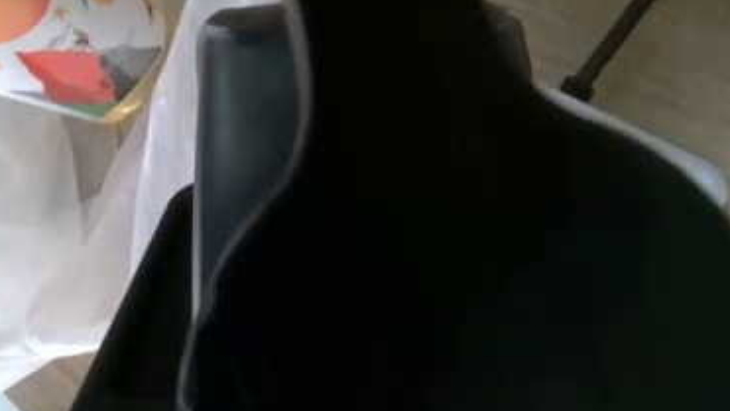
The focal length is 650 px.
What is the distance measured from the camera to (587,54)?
0.20 meters

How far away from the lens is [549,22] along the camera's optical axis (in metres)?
0.21

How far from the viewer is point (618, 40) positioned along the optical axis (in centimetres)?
19.9

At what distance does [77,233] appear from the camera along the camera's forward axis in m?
0.25

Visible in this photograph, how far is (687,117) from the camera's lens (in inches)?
7.51

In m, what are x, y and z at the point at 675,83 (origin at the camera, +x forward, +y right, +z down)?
(0.193, 0.083, -0.033)

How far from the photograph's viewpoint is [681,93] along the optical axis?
7.56 inches

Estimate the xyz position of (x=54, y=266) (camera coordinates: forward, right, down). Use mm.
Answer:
(251, -129, 25)

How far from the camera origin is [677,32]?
0.19 m

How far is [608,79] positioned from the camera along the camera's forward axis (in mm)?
199

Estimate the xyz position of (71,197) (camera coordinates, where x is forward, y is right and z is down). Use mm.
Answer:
(257, -124, -4)

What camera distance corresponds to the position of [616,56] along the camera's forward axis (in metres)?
0.20
